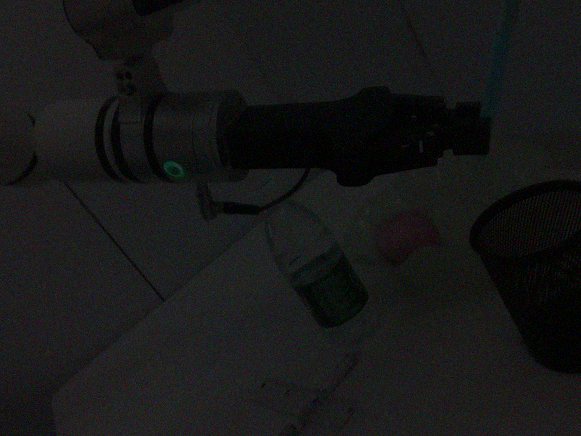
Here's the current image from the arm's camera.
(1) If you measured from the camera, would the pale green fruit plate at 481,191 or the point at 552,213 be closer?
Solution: point at 552,213
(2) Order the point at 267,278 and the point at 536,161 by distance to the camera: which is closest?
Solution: point at 536,161
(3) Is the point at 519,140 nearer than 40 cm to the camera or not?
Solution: No.
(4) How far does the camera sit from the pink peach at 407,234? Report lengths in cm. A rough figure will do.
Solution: 55
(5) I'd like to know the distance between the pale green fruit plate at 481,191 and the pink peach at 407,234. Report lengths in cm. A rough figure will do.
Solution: 13
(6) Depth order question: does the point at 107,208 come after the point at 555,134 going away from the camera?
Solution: Yes.
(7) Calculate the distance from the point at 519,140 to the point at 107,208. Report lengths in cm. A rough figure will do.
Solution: 62
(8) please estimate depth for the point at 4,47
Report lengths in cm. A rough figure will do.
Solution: 80
